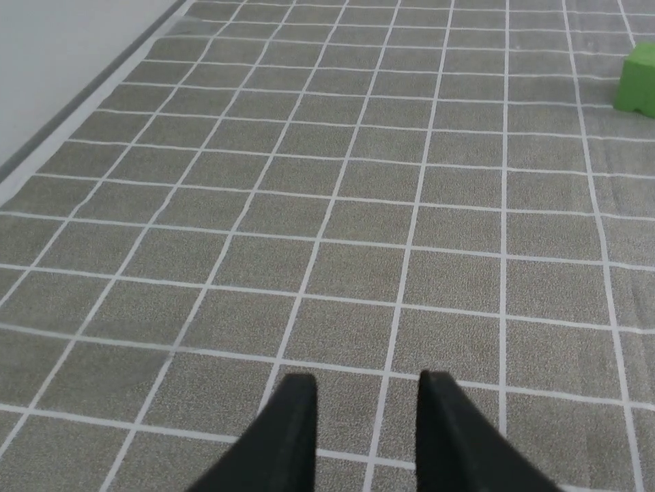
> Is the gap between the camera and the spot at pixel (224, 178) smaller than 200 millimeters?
no
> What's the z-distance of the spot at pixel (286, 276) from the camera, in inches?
~12.1 inches
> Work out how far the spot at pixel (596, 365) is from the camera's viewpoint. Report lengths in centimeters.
~24.8 centimeters
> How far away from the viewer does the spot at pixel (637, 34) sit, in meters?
~0.474 meters
